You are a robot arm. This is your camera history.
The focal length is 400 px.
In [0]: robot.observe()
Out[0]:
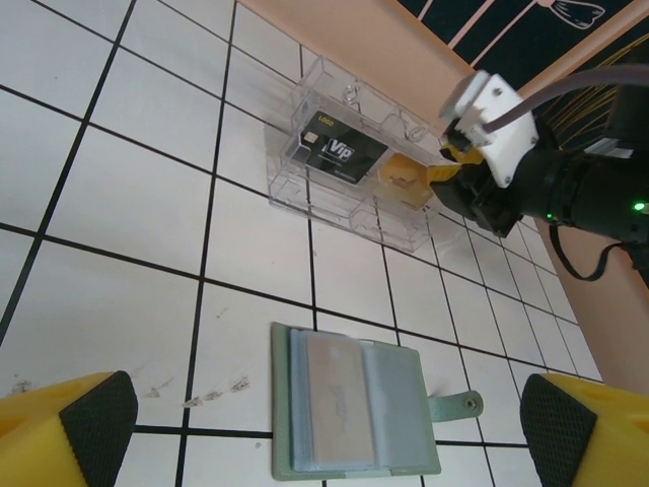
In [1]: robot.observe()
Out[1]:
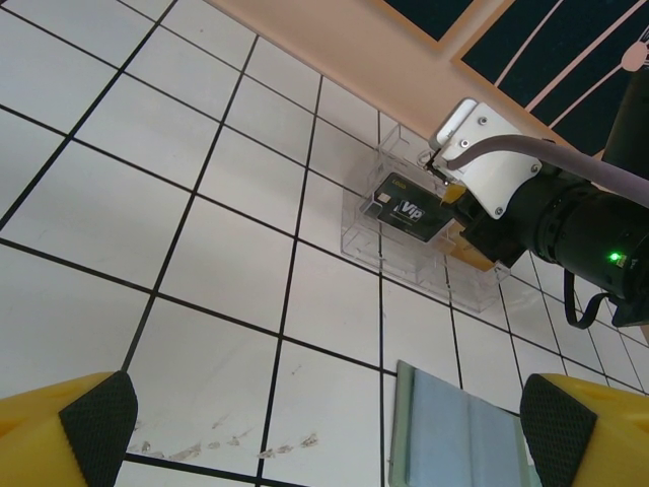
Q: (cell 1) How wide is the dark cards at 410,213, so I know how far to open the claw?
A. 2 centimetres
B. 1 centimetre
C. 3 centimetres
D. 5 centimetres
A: D. 5 centimetres
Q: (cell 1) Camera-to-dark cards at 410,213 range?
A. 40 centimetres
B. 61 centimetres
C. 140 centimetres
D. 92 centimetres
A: A. 40 centimetres
